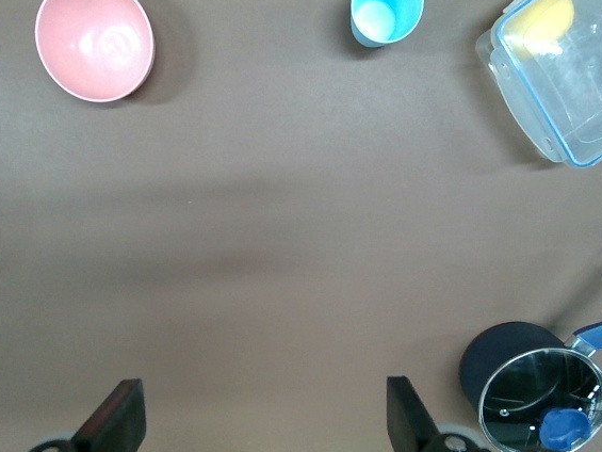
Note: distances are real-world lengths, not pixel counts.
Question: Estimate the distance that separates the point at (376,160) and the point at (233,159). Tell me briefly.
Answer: Looks like 192 millimeters.

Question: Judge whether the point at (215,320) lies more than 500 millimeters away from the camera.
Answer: Yep.

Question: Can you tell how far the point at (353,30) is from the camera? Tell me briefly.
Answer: About 505 millimeters from the camera.

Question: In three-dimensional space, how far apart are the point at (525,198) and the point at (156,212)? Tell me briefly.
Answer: ~510 millimeters

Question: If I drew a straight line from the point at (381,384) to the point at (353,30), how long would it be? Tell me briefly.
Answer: Approximately 500 millimeters.

